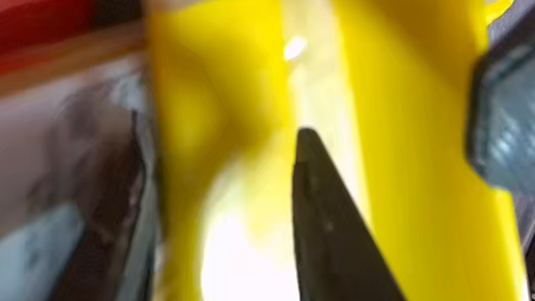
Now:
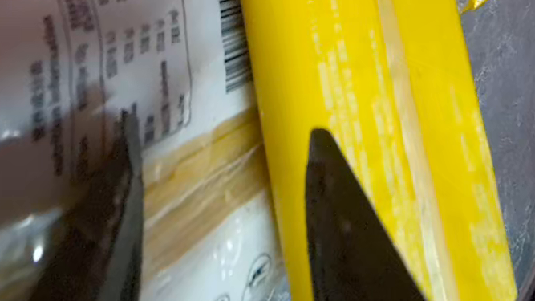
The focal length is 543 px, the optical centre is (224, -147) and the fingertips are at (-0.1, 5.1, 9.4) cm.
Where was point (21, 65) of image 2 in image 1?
[19, 193]
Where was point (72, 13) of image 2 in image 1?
[69, 118]
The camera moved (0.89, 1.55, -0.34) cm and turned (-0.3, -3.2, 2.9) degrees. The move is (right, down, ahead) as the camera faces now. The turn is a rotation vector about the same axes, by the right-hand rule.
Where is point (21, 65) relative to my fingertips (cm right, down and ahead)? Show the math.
In image 1: (19, 193)
Lens distortion: small
With the camera's turn undone = (19, 193) rotated by (0.3, 3.2, -2.9) degrees = (70, 192)
Shift in y = 192 - 65 = 127 px
Pixels from centre = 192 - (-147) = 339 px
Depth = (focal length * move down - pixels from centre * move ahead) / shift = (543 * 1.55 - 339 * (-0.34)) / 127 = (841.65 - (-115.26)) / 127 = 956.91 / 127 = 7.5 cm
Right of the camera = (x - centre x) * depth / focal length = (21 - 224) * 7.5 / 543 = -2.8 cm
Down from the camera = (y - centre y) * depth / focal length = (65 - (-147)) * 7.5 / 543 = 2.9 cm
Offset = (right, down, depth) - fingertips = (-2.8, 2.9, 7.5) - (-0.1, 5.1, 9.4) = (-2.7, -2.2, -1.9) cm
Between the fingers? no
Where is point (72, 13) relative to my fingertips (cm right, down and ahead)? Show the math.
In image 1: (69, 118)
Lens distortion: small
With the camera's turn undone = (69, 118) rotated by (0.3, 3.2, -2.9) degrees = (115, 118)
Shift in y = 118 - 13 = 105 px
Pixels from centre = 118 - (-147) = 265 px
Depth = (focal length * move down - pixels from centre * move ahead) / shift = (543 * 1.55 - 265 * (-0.34)) / 105 = (841.65 - (-90.1)) / 105 = 931.75 / 105 = 8.9 cm
Right of the camera: about -2.5 cm
Down from the camera: about 2.4 cm
Offset = (right, down, depth) - fingertips = (-2.5, 2.4, 8.9) - (-0.1, 5.1, 9.4) = (-2.4, -2.7, -0.5) cm
Between the fingers? no
